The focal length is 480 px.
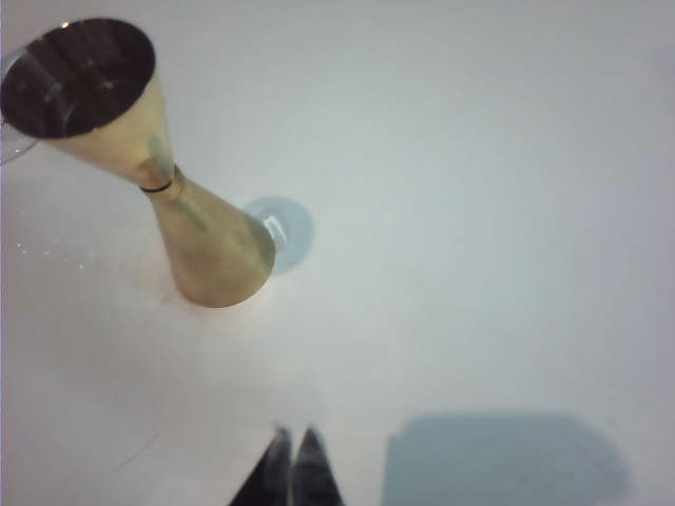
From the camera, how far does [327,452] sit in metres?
0.200

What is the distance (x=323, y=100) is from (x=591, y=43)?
0.161 m

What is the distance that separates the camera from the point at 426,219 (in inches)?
9.57

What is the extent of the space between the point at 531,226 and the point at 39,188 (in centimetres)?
26.9

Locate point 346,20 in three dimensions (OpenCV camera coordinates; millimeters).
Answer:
(2, -149, 310)

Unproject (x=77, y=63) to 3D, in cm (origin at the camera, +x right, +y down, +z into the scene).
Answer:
(-7.9, -5.5, 14.2)

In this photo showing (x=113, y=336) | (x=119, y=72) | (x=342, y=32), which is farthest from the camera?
(x=342, y=32)

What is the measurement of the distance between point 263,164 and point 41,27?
21.0 centimetres

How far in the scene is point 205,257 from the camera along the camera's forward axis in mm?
204

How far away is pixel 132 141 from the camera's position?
0.135m

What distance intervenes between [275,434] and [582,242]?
6.56 inches

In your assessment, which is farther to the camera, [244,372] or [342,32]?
[342,32]

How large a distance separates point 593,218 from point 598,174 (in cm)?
2.7

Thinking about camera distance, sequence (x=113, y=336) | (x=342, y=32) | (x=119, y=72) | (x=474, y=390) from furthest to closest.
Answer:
(x=342, y=32), (x=113, y=336), (x=474, y=390), (x=119, y=72)

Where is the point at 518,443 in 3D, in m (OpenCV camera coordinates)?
(0.071, 0.078, 0.195)

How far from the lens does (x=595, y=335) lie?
211 mm

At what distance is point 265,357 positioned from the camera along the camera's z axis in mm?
220

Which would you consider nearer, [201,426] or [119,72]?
[119,72]

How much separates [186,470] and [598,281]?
0.200m

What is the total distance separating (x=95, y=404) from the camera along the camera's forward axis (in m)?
0.218

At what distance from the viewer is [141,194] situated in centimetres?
26.6

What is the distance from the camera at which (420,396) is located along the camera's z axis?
0.677ft

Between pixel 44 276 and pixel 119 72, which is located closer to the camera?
pixel 119 72
